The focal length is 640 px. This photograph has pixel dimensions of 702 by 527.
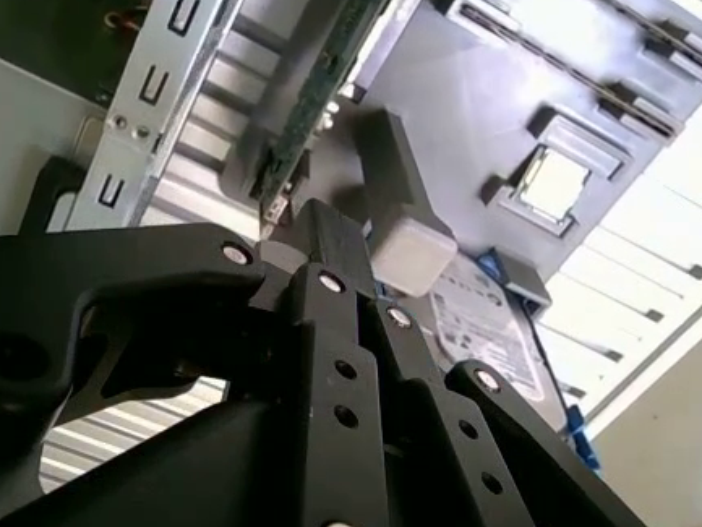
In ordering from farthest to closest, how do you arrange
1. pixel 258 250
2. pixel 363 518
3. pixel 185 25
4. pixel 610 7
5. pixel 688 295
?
pixel 688 295 > pixel 610 7 > pixel 185 25 > pixel 258 250 > pixel 363 518

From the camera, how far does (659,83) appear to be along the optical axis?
35.6 centimetres

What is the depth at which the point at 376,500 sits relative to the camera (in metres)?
0.07

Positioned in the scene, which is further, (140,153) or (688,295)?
(688,295)

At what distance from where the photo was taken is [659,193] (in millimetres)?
401

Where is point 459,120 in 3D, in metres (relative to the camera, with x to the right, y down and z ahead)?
(0.060, -0.079, 0.361)

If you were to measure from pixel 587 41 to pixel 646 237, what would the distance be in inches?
5.49

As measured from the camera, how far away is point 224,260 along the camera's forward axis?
0.11m

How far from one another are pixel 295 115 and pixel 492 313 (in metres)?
0.15

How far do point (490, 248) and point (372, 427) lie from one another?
334 mm

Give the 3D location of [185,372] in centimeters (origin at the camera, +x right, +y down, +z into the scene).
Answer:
(-2.8, 1.8, 10.5)

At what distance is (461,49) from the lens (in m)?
0.34

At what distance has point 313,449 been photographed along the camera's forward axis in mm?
73

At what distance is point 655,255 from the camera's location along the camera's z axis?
1.397 feet

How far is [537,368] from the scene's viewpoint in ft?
1.10

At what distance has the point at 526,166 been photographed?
379 mm

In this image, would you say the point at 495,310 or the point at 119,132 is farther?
the point at 495,310

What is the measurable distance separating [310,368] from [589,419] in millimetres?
468

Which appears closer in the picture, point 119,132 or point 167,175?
point 119,132

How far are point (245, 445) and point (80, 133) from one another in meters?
0.15

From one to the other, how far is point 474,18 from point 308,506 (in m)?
0.30

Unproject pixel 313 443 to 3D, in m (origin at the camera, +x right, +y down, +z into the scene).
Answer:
(-0.004, 0.021, 0.074)

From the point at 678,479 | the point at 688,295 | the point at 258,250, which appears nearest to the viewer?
the point at 258,250
